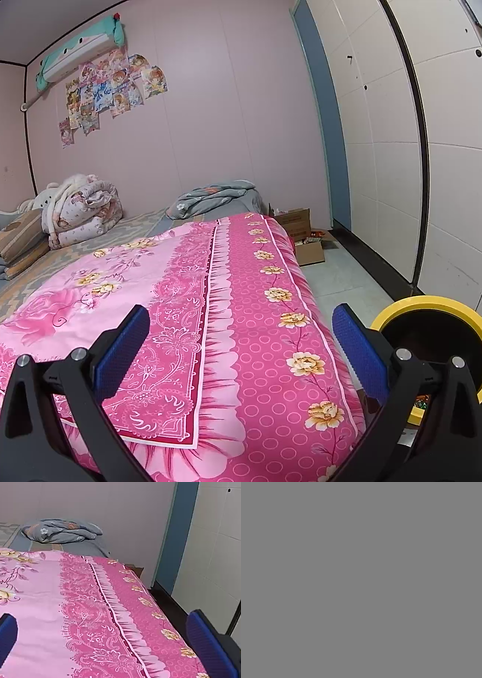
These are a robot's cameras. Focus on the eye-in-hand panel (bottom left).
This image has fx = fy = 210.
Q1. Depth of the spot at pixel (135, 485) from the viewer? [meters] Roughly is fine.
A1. 1.8 m.

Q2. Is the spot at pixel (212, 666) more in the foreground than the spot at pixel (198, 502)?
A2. Yes.

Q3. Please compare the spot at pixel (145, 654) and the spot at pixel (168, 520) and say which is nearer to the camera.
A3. The spot at pixel (145, 654).

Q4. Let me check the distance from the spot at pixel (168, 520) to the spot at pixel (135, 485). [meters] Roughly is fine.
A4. 0.5 m.

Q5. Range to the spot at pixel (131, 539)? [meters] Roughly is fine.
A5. 2.0 m.

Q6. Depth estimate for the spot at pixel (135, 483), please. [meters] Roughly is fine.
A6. 1.8 m.

